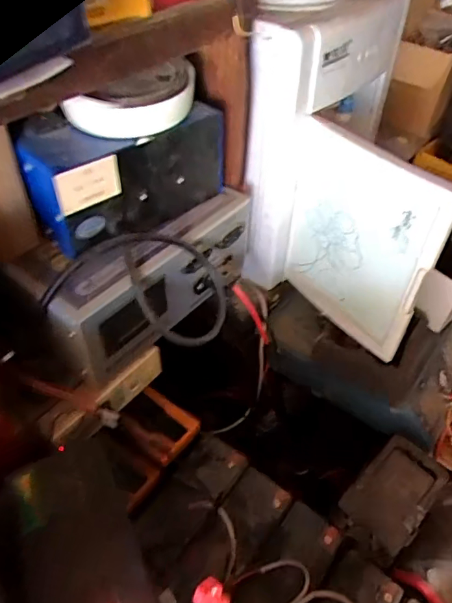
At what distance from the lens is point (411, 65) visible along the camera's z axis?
71.2 cm

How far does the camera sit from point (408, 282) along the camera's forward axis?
50.6 centimetres

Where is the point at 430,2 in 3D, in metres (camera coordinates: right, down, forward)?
(0.379, -0.554, 0.866)

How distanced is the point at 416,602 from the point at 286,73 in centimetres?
61.4

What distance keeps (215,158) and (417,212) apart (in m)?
0.217

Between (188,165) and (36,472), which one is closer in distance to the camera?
(36,472)

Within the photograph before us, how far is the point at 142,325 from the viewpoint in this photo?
460 mm

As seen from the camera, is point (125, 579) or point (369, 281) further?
point (369, 281)

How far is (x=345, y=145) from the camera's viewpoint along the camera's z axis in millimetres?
493

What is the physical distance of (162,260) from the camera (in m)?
0.476

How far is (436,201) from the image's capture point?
1.388 feet

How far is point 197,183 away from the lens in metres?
0.502

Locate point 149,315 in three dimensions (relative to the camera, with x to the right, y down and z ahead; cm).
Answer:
(-7.6, 1.4, 46.0)

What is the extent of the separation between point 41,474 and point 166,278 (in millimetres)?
220

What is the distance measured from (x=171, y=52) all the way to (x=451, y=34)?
630 millimetres

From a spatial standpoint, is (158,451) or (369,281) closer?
(369,281)

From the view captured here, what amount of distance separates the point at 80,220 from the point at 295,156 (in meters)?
0.272

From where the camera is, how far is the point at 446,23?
81.0 cm

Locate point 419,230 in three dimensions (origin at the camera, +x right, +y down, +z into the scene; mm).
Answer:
(191, -70, 461)

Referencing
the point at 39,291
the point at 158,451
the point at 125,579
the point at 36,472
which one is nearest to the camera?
the point at 125,579

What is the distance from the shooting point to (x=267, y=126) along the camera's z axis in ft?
1.770

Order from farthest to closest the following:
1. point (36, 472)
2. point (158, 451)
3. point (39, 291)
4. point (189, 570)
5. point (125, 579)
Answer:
point (158, 451)
point (189, 570)
point (39, 291)
point (36, 472)
point (125, 579)

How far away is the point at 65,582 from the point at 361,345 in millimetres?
418
